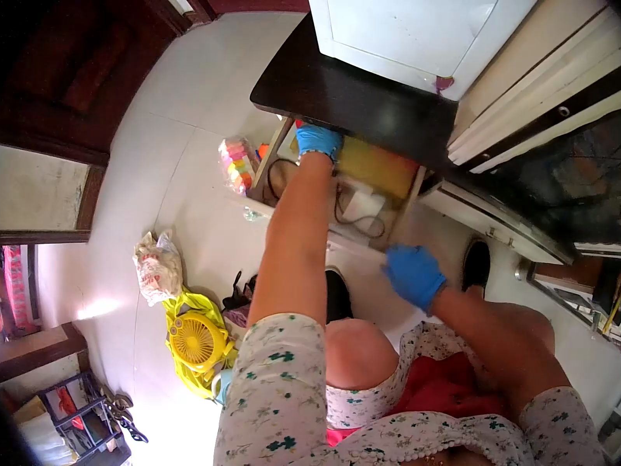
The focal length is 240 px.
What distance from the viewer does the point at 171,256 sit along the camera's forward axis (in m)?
0.72

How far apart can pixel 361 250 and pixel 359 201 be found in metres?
0.11

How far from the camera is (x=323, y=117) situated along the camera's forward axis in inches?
15.74

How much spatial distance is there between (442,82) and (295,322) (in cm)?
39.8

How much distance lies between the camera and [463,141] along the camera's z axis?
0.28m

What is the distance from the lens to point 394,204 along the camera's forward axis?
514 mm

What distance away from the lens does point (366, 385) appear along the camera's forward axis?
234mm

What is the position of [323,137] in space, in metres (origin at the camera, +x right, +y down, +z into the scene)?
(0.021, -0.167, 0.396)

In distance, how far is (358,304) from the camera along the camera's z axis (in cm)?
67.0

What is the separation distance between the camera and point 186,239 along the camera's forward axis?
76.6 cm

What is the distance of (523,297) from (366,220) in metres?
0.68

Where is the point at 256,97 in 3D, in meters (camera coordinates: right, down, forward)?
(-0.109, -0.260, 0.398)

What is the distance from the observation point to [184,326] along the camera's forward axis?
66.8 centimetres

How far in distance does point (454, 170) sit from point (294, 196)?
1.002 ft

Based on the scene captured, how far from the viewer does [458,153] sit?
0.31m

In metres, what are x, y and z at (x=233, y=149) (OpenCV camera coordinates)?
(-0.244, -0.262, 0.689)
